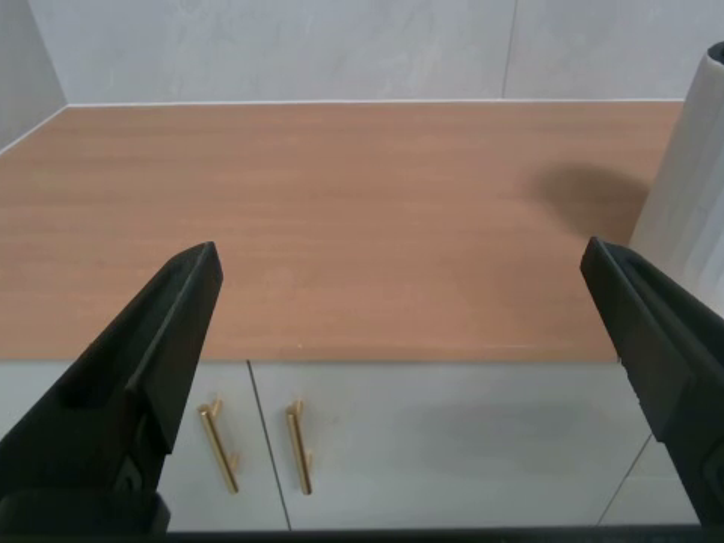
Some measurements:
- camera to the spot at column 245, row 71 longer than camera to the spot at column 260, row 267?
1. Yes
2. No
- 1.
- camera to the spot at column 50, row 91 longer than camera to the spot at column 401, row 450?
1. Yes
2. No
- 1.
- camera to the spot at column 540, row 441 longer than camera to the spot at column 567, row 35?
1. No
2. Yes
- 1.
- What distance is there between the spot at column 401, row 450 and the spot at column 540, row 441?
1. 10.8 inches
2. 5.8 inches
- 2.
